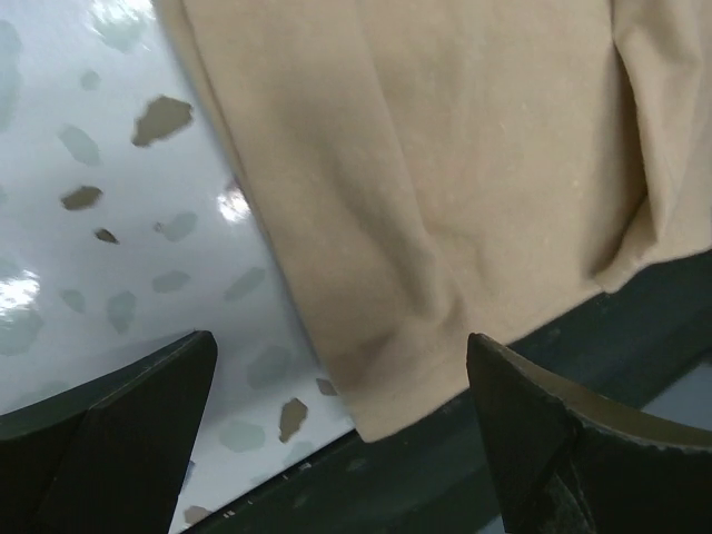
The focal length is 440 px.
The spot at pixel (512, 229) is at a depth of 19.4 cm.
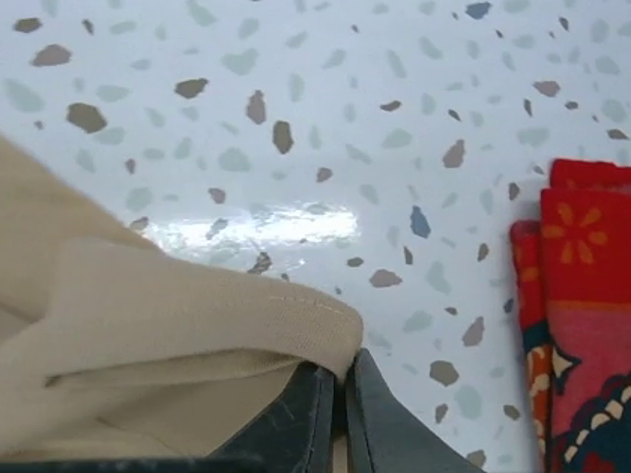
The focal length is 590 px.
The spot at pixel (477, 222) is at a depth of 39.7 cm.
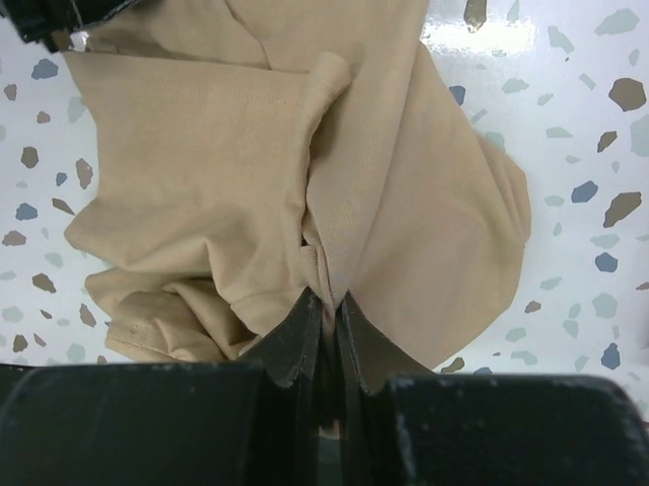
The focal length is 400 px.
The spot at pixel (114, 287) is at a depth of 26.4 cm.
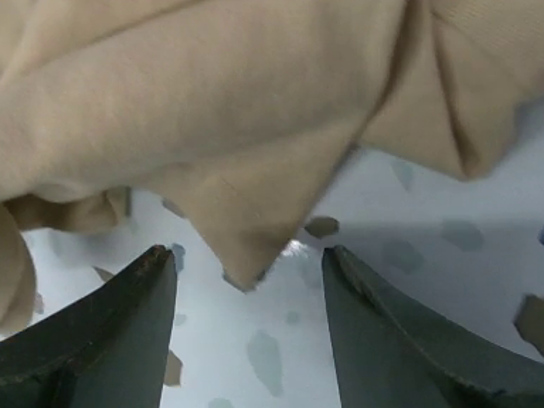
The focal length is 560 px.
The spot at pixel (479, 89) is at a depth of 11.2 cm.
